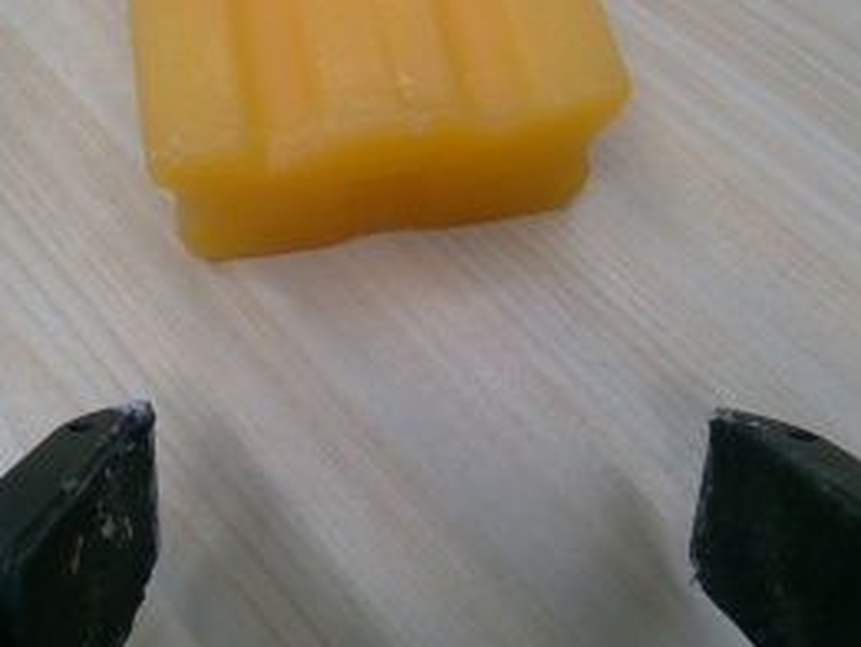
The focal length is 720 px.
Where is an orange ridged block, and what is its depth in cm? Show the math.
Location: (357, 113)
Edges: (143, 125), (602, 125)
Size in the image = 602 − 143 = 459 px
Real size ≈ 7.0 cm
Distance = focal length × real size ÷ size in the image = 720 × 7.0 ÷ 459 = 11.0 cm
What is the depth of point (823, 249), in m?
0.14
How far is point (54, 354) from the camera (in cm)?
12.6
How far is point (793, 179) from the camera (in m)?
0.14
